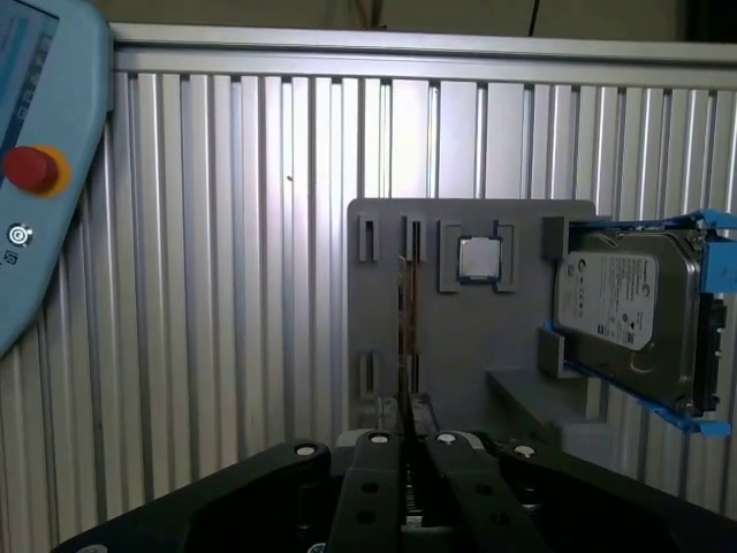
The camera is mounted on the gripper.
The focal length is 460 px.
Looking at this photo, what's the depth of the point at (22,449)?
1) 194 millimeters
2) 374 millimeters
2)
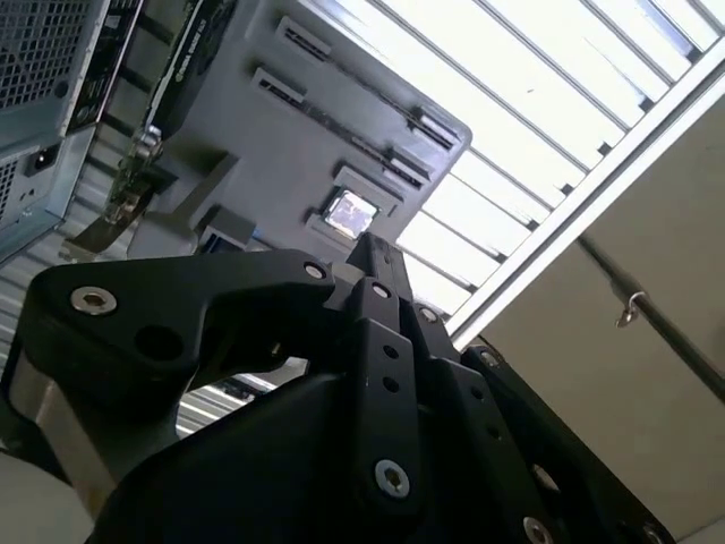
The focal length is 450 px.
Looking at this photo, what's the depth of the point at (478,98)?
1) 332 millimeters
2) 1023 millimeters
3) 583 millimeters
1)
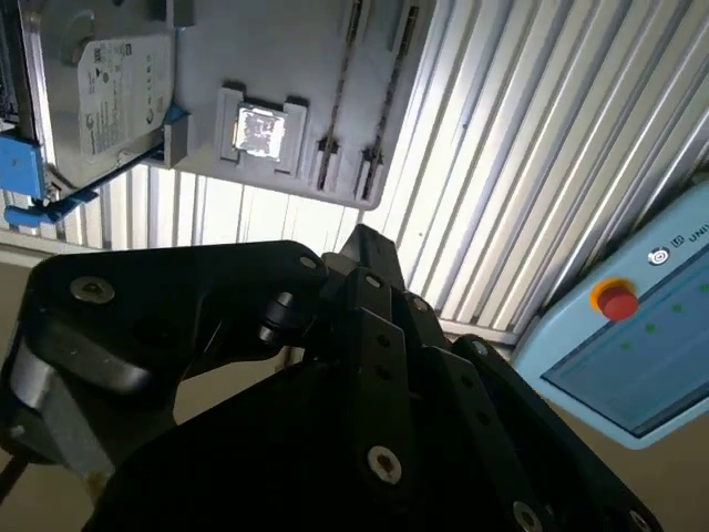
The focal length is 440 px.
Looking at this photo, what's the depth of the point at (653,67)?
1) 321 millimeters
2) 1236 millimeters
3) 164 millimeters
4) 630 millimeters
1)
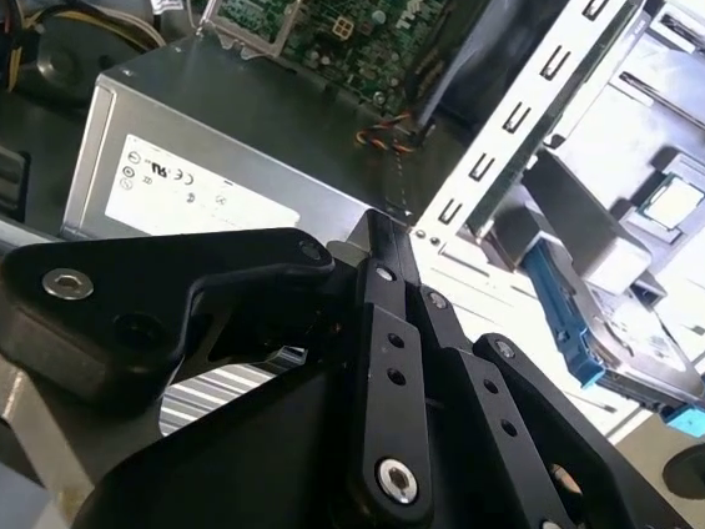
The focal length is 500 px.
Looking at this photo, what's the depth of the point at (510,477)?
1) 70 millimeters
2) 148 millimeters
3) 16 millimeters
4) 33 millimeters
1)
